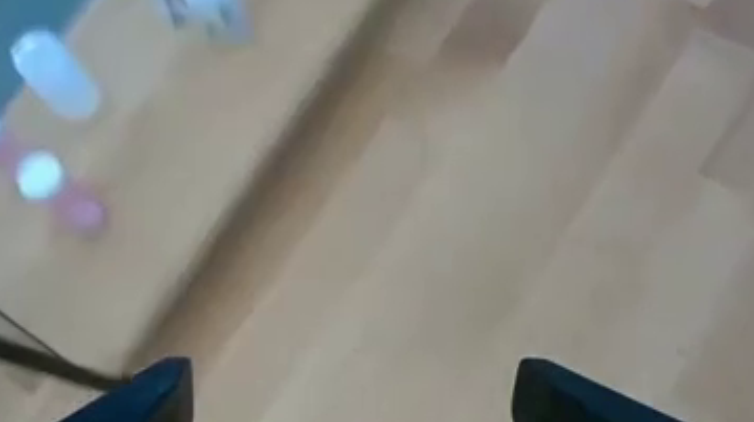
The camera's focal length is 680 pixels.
In image coordinates where y increases downward, which object has the bigger y value: the white-topped bottle seen at [47, 187] or the small whitish medicine bottle seen at [53, 72]? The white-topped bottle
If the photo were rotated a quarter turn clockwise, would the white-topped bottle seen at [47, 187] end up nearer the top or bottom? Top
